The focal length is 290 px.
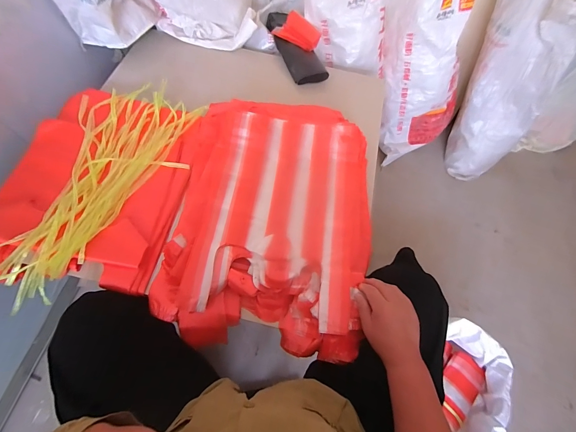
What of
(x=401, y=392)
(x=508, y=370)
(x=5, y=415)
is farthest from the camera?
(x=5, y=415)

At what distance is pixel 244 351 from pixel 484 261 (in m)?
0.962

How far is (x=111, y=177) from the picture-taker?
65.9cm

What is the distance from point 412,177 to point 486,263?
1.457 ft

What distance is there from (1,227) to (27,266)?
14.9 cm

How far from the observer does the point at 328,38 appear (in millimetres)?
921

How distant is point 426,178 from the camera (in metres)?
1.263

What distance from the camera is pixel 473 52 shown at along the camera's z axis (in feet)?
3.761

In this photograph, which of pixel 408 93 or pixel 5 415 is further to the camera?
pixel 408 93

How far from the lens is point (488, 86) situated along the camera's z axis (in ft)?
3.365

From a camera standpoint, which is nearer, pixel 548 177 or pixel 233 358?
pixel 233 358

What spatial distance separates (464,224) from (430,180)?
0.231 m

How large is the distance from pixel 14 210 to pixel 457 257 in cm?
140.8

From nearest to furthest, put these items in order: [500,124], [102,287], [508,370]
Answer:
1. [102,287]
2. [508,370]
3. [500,124]

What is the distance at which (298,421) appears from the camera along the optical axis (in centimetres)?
37.0

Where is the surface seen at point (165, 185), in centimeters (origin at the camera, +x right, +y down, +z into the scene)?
(-28.5, -7.2, 67.3)

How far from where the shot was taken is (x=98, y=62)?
0.897 metres

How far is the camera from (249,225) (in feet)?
1.997

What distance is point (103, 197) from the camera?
63.2cm

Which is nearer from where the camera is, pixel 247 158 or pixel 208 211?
pixel 208 211

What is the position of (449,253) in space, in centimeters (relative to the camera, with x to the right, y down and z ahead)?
(66.4, 15.4, 119.3)

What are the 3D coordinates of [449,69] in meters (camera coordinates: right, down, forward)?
(0.575, -0.520, 1.030)

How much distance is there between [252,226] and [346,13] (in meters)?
0.722
